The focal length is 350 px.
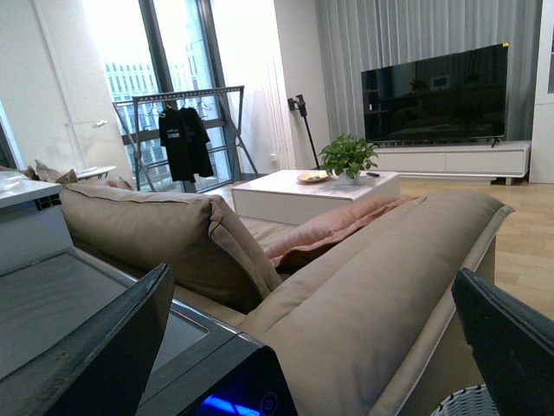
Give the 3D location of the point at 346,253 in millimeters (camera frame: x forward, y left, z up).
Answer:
(757, -154, -89)

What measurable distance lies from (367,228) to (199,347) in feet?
2.232

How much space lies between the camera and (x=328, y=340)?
0.457 m

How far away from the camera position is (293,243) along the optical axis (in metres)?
1.048

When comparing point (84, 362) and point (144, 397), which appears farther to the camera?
point (144, 397)

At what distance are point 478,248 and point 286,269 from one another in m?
0.502

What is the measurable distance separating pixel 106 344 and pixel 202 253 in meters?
0.587

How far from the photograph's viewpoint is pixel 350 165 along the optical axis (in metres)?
2.293

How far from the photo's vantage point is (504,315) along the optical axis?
0.257 feet

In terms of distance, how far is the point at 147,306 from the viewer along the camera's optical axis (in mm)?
82

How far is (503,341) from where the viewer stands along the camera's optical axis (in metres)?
0.079

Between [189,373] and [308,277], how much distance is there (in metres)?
0.421

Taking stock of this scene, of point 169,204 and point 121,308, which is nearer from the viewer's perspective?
point 121,308

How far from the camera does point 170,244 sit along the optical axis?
660 mm

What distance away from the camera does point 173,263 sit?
67.3 cm

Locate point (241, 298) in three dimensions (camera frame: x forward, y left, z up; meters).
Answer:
(0.699, 0.069, -0.173)

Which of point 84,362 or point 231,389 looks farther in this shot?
point 231,389
